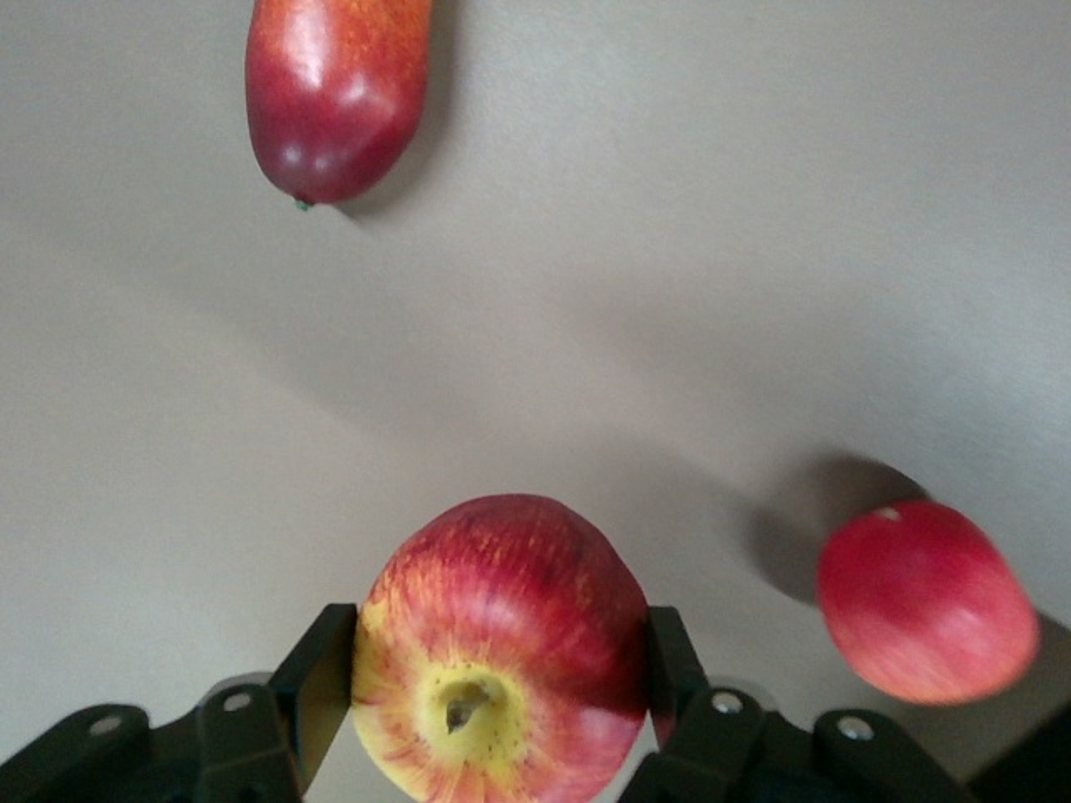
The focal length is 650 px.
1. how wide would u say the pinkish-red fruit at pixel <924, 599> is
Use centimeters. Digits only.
7
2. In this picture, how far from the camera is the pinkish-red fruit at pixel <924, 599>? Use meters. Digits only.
0.24
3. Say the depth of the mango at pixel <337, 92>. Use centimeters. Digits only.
23
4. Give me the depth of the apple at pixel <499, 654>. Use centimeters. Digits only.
14
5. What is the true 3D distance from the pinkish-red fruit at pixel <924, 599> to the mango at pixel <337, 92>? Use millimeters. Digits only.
283
